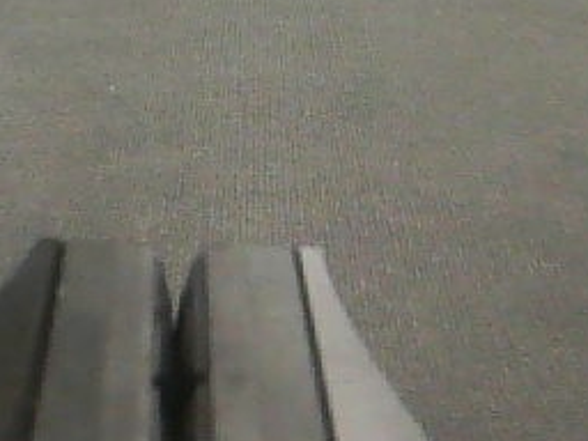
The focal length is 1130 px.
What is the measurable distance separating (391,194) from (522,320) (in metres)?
0.096

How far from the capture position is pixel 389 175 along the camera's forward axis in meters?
0.487

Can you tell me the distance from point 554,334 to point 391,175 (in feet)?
0.400

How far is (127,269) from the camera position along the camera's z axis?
112 millimetres

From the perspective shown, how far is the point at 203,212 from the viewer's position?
0.453m

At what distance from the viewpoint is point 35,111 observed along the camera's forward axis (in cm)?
54.0

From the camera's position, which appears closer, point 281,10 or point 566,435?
point 566,435

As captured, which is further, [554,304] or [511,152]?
[511,152]

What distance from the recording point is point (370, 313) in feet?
1.287

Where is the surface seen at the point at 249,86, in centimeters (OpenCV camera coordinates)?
(-2.2, -6.8, 57.5)

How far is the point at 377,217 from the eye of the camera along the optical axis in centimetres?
45.2

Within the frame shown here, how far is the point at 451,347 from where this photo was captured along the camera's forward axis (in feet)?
1.235

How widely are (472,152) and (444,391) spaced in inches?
6.87

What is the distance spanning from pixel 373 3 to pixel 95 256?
0.603 meters

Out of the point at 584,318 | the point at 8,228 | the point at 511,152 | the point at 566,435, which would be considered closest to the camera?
the point at 566,435

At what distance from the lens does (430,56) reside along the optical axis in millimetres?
616

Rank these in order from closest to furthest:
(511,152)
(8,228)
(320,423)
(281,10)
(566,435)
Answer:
(320,423), (566,435), (8,228), (511,152), (281,10)

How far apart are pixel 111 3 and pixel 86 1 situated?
18 mm

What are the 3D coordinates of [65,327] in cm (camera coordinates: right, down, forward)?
(-2.0, 0.9, 9.8)

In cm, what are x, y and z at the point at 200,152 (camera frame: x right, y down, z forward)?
(-4.1, -3.0, 50.3)

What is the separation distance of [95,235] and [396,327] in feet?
0.397

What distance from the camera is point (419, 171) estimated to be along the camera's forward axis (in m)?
0.490
